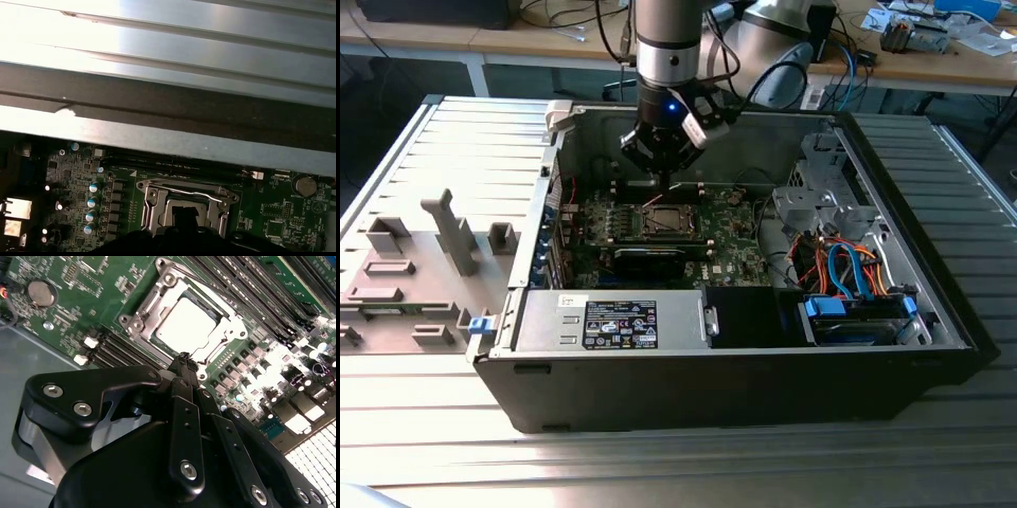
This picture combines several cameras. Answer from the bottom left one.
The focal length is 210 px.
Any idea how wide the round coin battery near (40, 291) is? 23 mm
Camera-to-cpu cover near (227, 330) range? 184 mm
